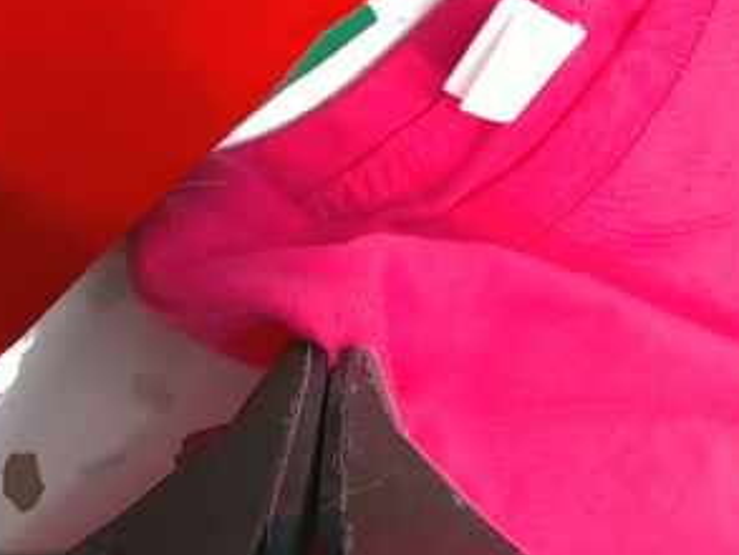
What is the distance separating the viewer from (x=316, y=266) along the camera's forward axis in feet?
0.65

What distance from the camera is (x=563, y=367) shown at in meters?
0.26

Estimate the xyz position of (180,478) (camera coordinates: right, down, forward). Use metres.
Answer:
(-0.018, 0.019, 0.095)

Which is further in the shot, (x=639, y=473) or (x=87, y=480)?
(x=639, y=473)

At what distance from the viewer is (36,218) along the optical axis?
0.15m

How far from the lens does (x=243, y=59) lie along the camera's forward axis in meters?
0.16

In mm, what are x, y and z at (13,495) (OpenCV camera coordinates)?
(-76, 46, 214)

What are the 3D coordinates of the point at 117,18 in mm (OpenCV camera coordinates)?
(-39, -40, 150)

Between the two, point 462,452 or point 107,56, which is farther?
point 462,452

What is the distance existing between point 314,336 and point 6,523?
0.303ft

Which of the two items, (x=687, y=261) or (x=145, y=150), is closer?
(x=145, y=150)

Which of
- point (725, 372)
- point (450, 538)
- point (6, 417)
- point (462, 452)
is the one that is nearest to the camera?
point (450, 538)

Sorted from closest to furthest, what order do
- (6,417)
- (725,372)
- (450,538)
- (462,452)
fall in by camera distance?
(450,538)
(6,417)
(462,452)
(725,372)

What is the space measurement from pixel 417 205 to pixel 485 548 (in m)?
0.15

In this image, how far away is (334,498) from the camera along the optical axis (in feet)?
0.29

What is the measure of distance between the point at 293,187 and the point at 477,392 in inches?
2.96

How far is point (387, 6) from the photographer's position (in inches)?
8.33

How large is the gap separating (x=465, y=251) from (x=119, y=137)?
0.330ft

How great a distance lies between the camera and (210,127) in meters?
0.16

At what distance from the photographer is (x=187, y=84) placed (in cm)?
15.6

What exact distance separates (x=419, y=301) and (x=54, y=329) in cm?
8.0

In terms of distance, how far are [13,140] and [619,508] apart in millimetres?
203

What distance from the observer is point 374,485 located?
0.301 feet
